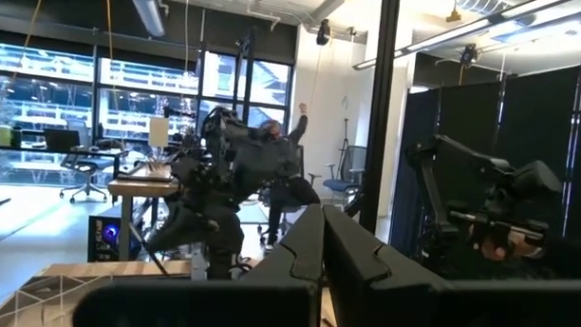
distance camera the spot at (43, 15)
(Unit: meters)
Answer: 3.65
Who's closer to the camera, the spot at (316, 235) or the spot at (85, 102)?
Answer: spot at (316, 235)
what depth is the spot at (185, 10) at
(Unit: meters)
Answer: 4.08
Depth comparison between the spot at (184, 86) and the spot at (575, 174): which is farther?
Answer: spot at (184, 86)
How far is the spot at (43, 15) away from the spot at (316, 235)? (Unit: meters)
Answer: 4.94
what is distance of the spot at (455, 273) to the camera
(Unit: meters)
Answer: 0.86
